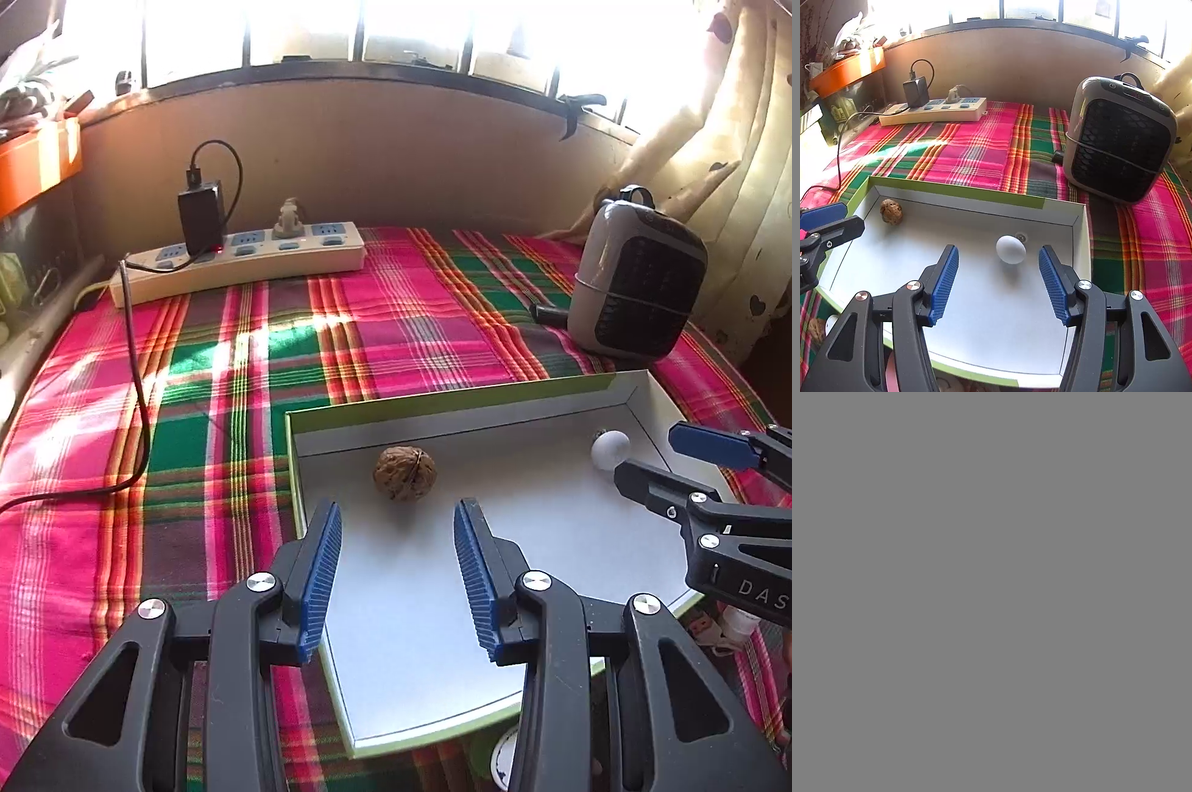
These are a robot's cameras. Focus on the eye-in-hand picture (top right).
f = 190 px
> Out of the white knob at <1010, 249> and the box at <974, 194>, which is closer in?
white knob
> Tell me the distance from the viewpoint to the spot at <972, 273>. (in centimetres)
14.8
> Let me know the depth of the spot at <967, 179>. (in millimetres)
225
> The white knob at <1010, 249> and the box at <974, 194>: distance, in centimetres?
6.1
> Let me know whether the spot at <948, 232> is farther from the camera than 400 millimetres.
No.
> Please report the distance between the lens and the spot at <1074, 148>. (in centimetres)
17.6
